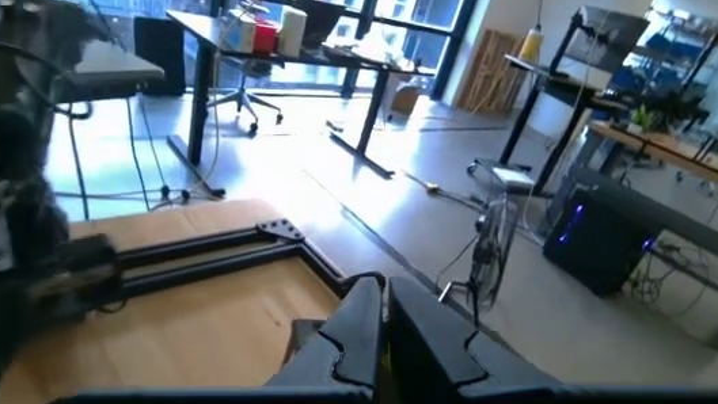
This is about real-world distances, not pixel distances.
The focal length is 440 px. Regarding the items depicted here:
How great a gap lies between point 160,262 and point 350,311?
1.913ft

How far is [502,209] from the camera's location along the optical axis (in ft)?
6.227

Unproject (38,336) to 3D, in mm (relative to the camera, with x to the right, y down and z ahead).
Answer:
(-344, 145, 453)

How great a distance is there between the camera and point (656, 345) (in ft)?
7.308

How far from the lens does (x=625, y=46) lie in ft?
9.538

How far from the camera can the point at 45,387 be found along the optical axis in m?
0.409

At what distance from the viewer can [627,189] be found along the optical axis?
8.408 feet

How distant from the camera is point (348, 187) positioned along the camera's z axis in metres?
2.918

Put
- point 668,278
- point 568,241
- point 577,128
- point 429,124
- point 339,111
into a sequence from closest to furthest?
point 568,241 < point 668,278 < point 577,128 < point 339,111 < point 429,124

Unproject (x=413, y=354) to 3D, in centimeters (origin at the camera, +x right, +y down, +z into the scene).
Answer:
(0.9, 2.7, 7.6)

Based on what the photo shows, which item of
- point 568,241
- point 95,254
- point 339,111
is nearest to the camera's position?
point 95,254

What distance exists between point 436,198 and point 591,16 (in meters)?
1.576

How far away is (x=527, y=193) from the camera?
130.97 inches

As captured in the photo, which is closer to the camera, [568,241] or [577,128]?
[568,241]

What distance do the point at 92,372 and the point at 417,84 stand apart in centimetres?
450.9

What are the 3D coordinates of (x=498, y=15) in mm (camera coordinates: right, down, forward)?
(1608, -2151, 5169)

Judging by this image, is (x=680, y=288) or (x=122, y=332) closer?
(x=122, y=332)

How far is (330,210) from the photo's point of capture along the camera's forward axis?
2.585m

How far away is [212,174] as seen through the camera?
8.455 feet

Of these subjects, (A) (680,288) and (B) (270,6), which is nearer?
(A) (680,288)

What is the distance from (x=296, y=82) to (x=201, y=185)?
188.6 centimetres

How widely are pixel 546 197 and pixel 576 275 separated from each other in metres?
0.943

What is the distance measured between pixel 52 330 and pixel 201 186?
6.660ft
